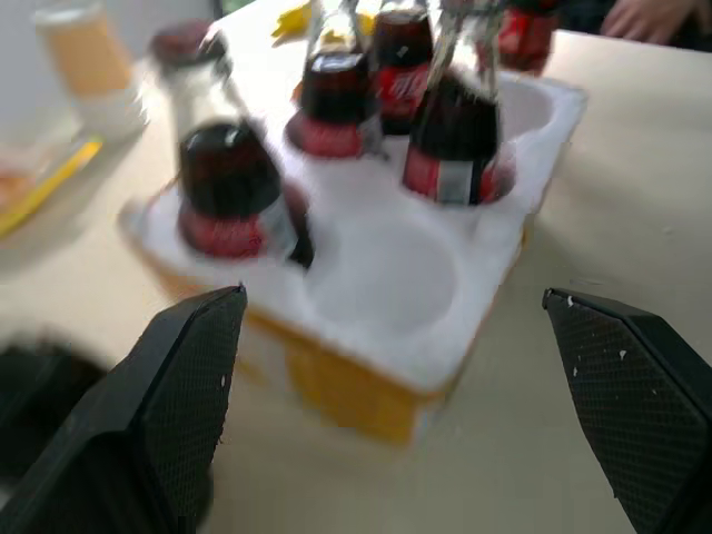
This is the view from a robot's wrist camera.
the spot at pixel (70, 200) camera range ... 14.7 in
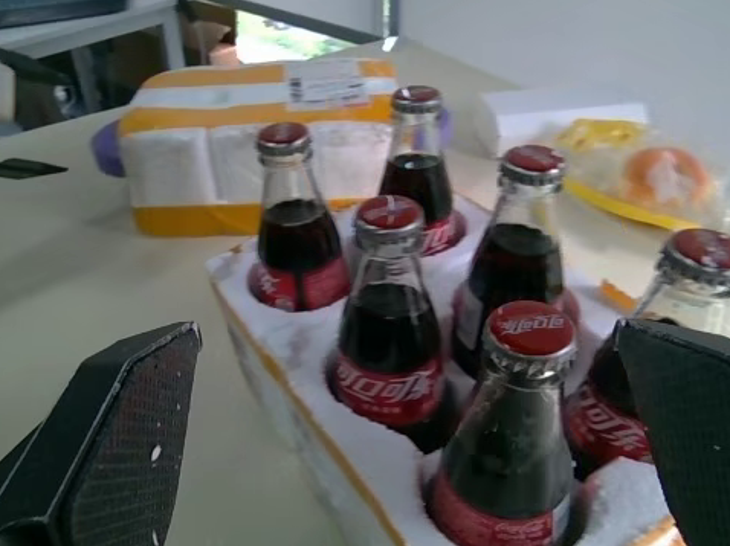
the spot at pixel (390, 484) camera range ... 8.9 in
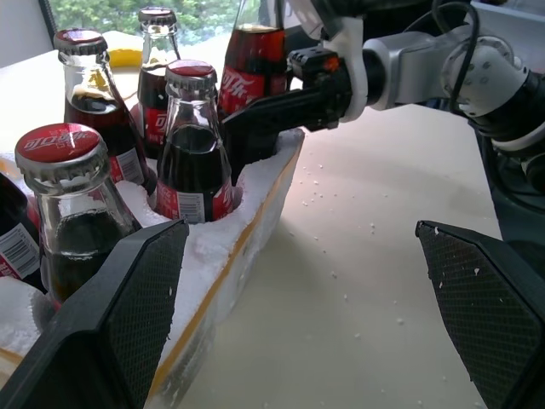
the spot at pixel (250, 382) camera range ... 9.1 in
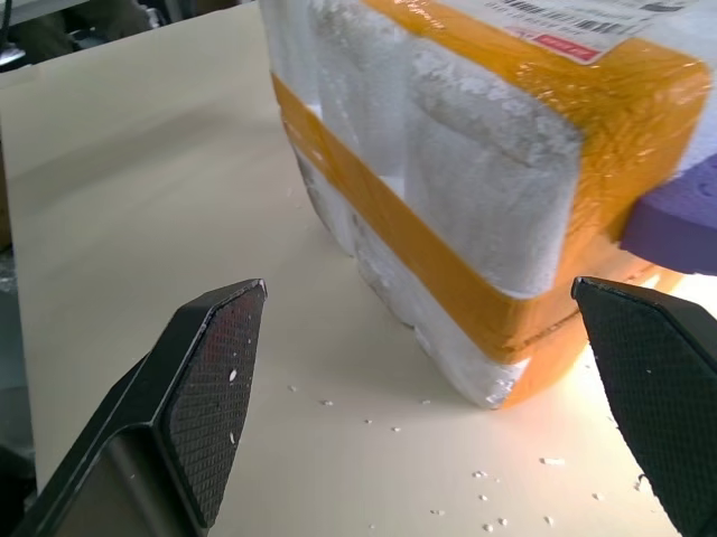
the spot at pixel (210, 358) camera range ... 2.8 in
